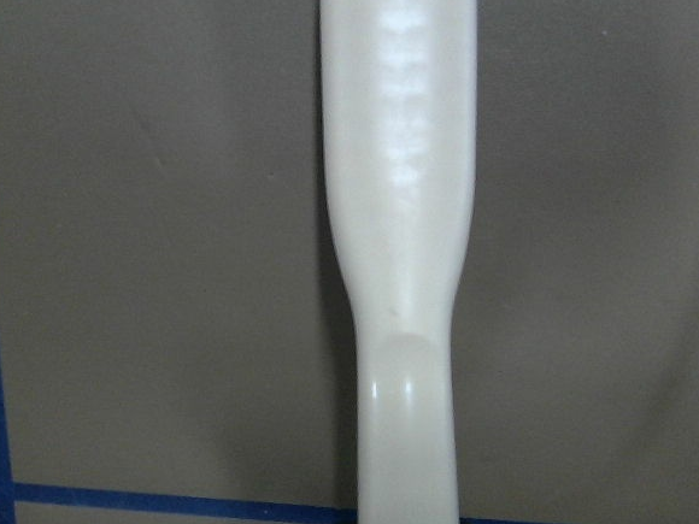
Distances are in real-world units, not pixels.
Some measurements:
distance point (635,193) and point (153,308)

Approx. 20.4 centimeters.

distance point (658,202) and point (329,68)

Approx. 14.0 centimeters.

distance point (512,22) and point (400,410)

Approx. 14.6 centimeters.

Which one is deeper in the image, point (512,22) or point (400,410)?

Point (512,22).

Hey, which is nearer the camera, point (329,68) or point (635,193)?

Point (329,68).

Point (153,308) or point (397,21), farther from camera?

Point (153,308).

How far does the camera sit from point (658,202)?

Approx. 22.0 centimeters.

